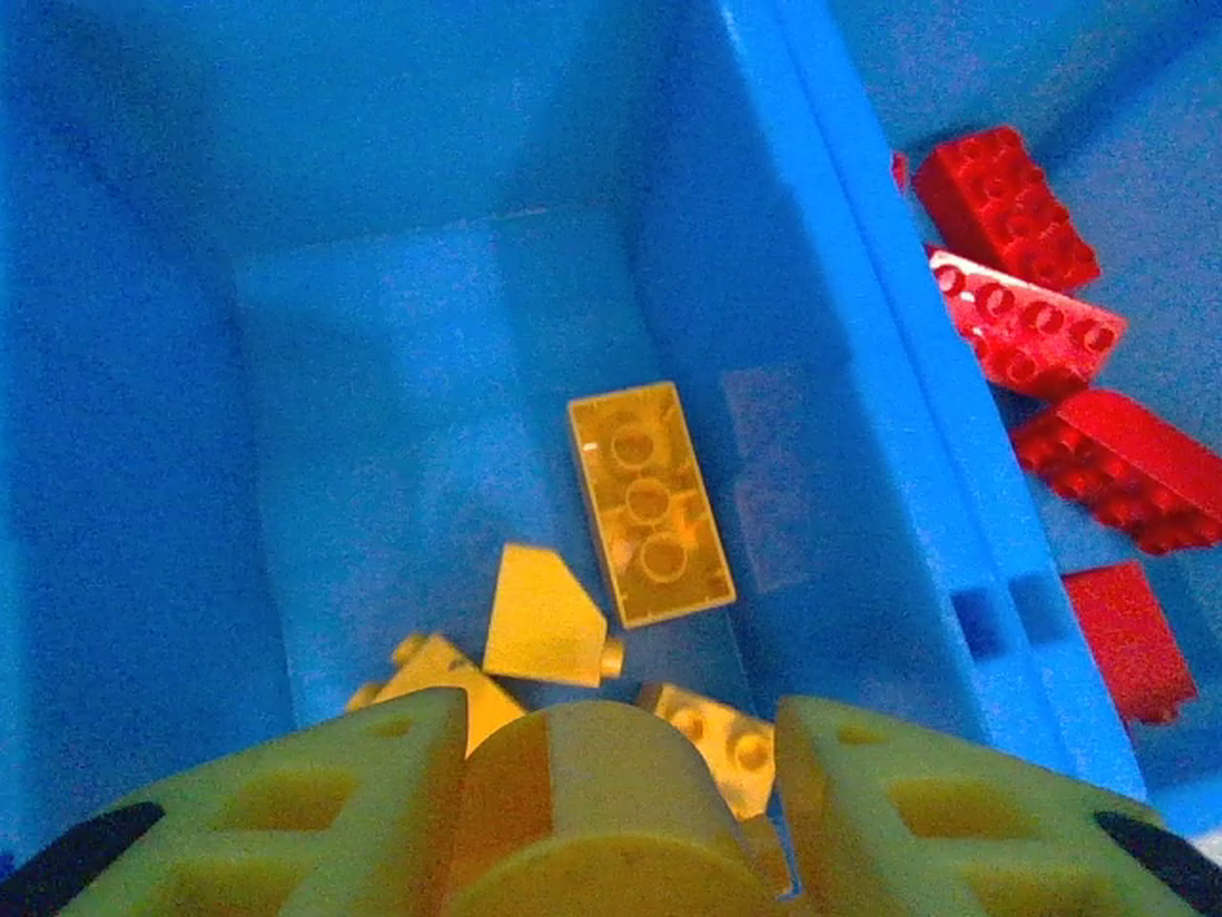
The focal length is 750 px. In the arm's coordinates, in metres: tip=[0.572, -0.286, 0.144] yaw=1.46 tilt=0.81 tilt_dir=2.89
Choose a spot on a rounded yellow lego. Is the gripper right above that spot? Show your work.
Rounded yellow lego: at (594, 805)
Spot straight below the gripper: (621, 730)
Offset right in the image ~ -0.005 m
Offset up in the image ~ -0.007 m
Image right, in the arm's axes = (cos(yaw), sin(yaw)) = (cos(1.46), sin(1.46)) = (0.111, 0.994)
Image up, in the arm's axes = (-sin(yaw), cos(yaw)) = (-0.994, 0.111)
Move = offset right * image right + offset up * image up = -0.005 * (0.111, 0.994) + (-0.007) * (-0.994, 0.111) = (0.006, -0.006) m
Target = tip + move = (0.572, -0.286) + (0.006, -0.006) = (0.578, -0.292) m
Distance to move = sqrt(0.006**2 + (-0.006)**2) = 0.008 m
Lined up (within 0.02 m)? 0.008 < 0.02, so yes
